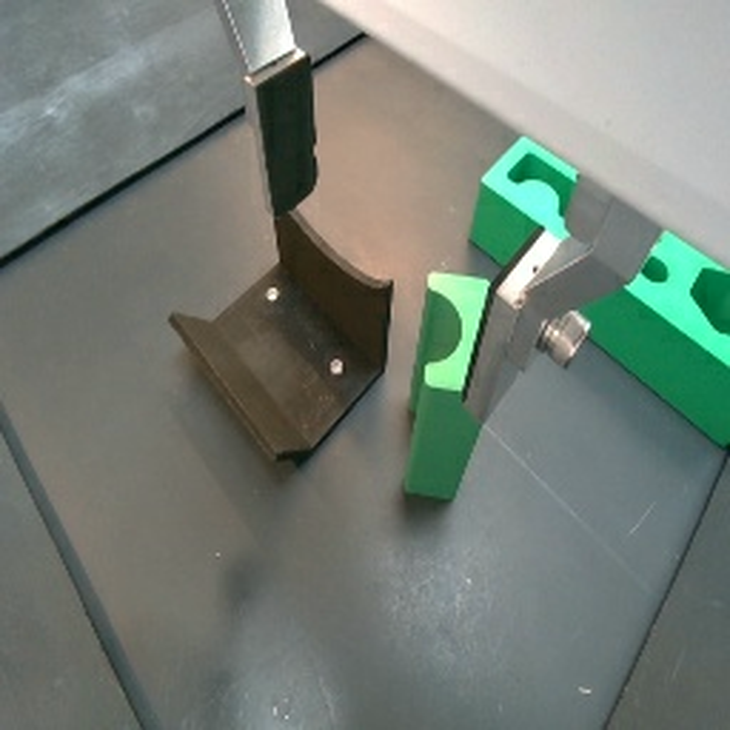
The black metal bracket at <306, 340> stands 60 millimeters high.
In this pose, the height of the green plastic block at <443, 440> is 101 millimeters.
